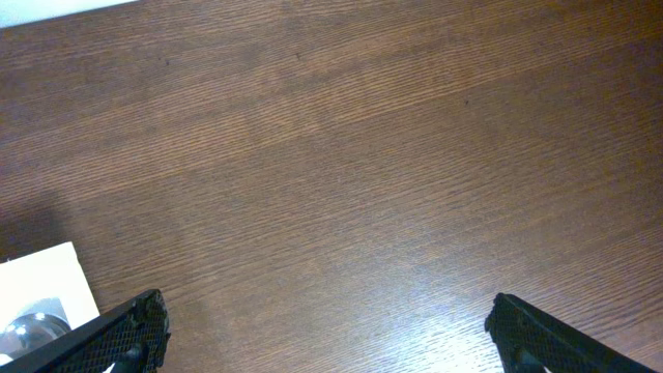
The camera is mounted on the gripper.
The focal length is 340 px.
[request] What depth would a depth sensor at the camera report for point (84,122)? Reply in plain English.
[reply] Point (84,122) sits about 27.4 cm away.
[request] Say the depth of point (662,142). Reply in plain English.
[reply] Looks like 35.5 cm.
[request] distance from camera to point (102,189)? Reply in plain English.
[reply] Its depth is about 27.3 cm.
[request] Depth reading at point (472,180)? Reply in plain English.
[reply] Point (472,180) sits about 32.1 cm away.
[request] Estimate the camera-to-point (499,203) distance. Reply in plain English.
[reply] Roughly 32.3 cm.
